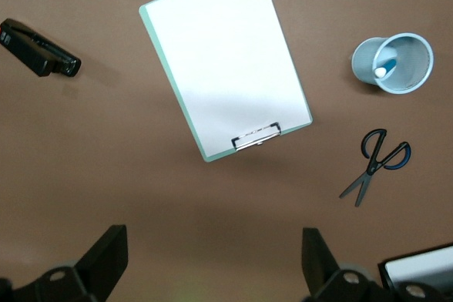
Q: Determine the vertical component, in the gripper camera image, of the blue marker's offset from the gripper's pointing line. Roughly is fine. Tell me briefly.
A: 0.11 metres up relative to the gripper axis.
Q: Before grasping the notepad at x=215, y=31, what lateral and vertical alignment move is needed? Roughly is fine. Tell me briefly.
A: Roughly 0.02 metres to the left and 0.18 metres up.
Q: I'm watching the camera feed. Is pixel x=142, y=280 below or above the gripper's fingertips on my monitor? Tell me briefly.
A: Pixel x=142, y=280 appears below the gripper's fingertips in the picture.
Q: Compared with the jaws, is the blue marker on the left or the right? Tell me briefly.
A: From what I can see, right.
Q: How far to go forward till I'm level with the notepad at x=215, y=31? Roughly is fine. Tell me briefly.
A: Approx. 0.39 metres.
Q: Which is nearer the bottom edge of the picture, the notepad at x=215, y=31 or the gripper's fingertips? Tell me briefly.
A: The gripper's fingertips are nearer the bottom of the picture than the notepad at x=215, y=31.
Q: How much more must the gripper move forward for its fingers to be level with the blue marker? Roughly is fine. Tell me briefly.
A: Approximately 0.28 metres.
